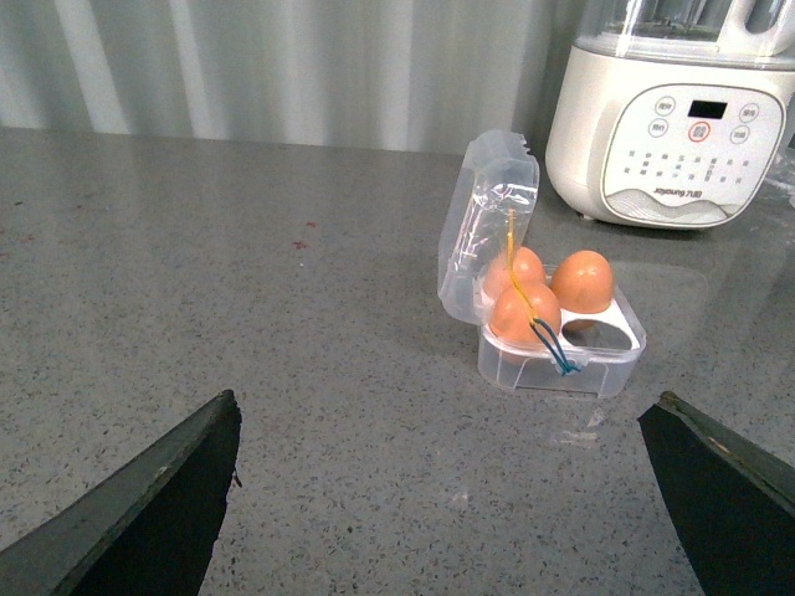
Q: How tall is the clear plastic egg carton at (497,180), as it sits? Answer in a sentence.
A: It stands 13.8 centimeters high.
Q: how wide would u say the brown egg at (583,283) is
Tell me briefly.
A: Close to 3.8 centimeters.
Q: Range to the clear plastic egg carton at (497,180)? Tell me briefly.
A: Looks like 25.0 centimeters.
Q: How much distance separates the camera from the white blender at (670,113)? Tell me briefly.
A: 44.3 centimeters or so.
